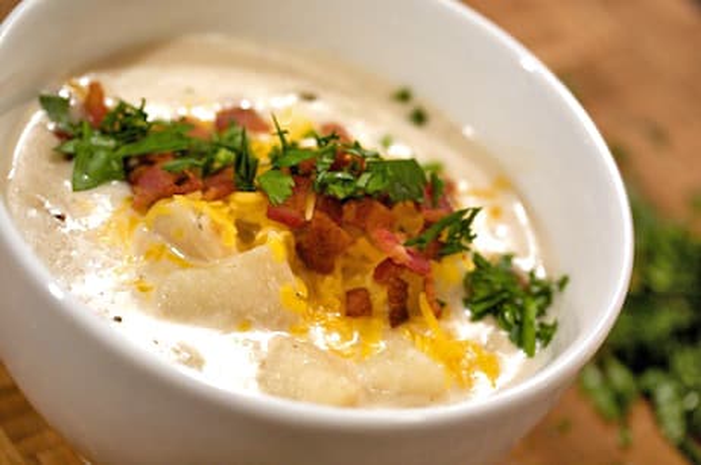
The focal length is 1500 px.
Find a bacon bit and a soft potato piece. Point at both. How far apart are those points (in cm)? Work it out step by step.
Bacon bit: at (158, 183), depth ≈ 30.2 cm
Soft potato piece: at (228, 294), depth ≈ 28.1 cm
Gap across the image ≈ 2.7 cm
Depth gap = 30.2 - 28.1 = 2.1 cm
Straight-line distance = sqrt(gap across the image^2 + depth gap^2) = sqrt(2.7^2 + 2.1^2) = 3.4 cm
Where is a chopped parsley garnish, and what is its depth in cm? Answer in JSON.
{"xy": [511, 300], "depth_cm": 32.2}
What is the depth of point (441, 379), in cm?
28.7
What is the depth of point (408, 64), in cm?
37.2
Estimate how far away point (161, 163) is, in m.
0.31
